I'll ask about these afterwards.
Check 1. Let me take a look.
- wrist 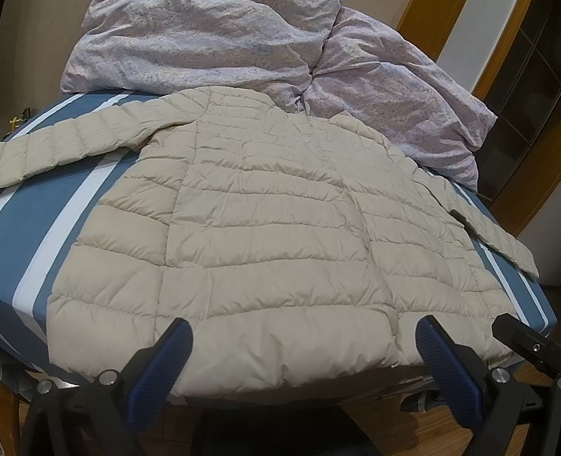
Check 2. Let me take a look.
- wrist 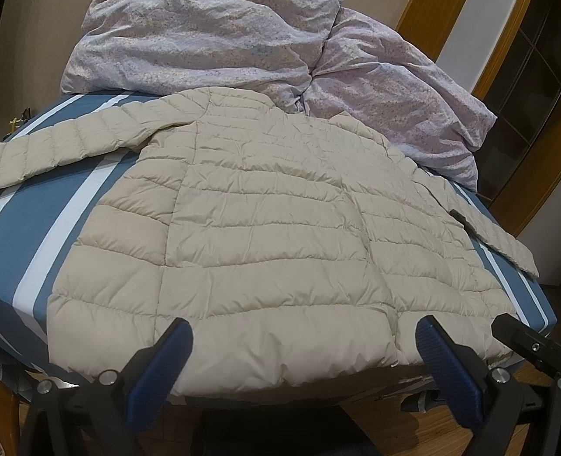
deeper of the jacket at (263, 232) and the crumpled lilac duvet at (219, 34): The crumpled lilac duvet
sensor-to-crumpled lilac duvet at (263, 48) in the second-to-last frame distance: 50 cm
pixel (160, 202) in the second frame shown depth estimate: 24 cm
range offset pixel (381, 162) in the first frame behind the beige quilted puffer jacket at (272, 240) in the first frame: 27 cm
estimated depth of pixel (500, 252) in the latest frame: 43 cm
